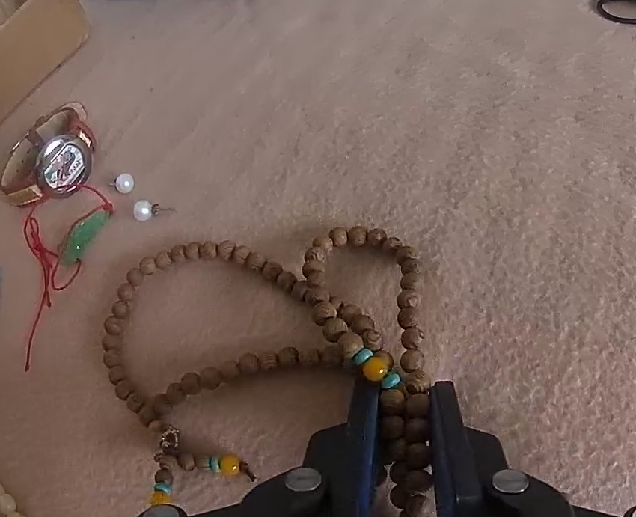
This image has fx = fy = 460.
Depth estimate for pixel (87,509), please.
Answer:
About 5.0 inches.
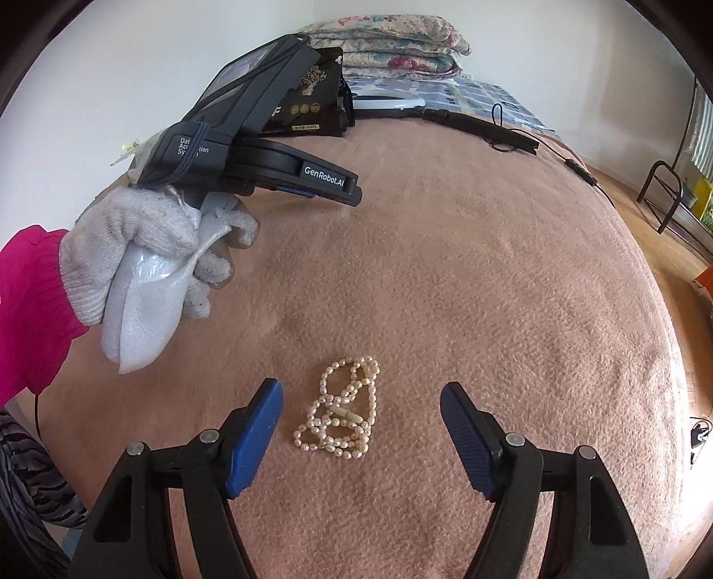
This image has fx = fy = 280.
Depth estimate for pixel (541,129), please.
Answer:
About 19.0 inches.
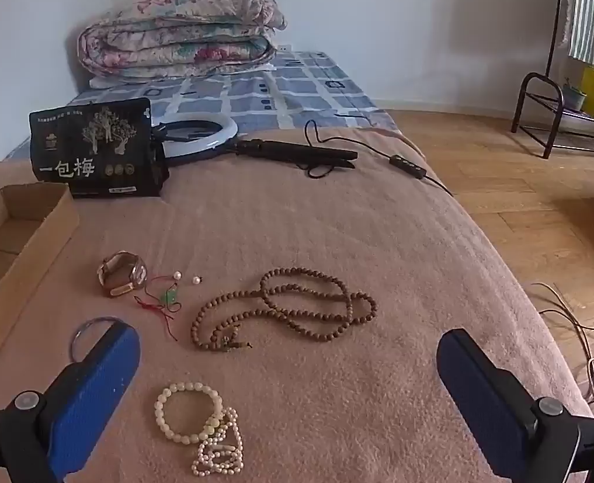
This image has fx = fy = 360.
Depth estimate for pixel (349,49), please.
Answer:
About 62.4 inches.
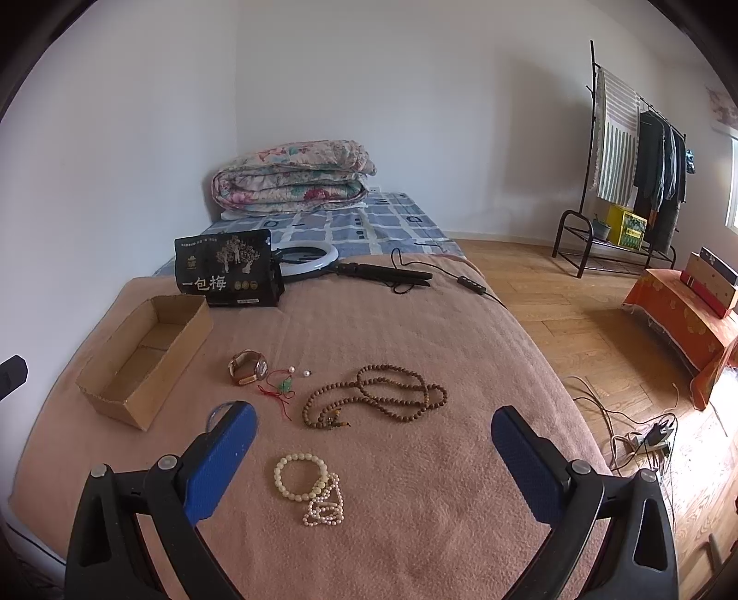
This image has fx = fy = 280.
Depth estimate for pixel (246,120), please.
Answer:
About 49.6 inches.
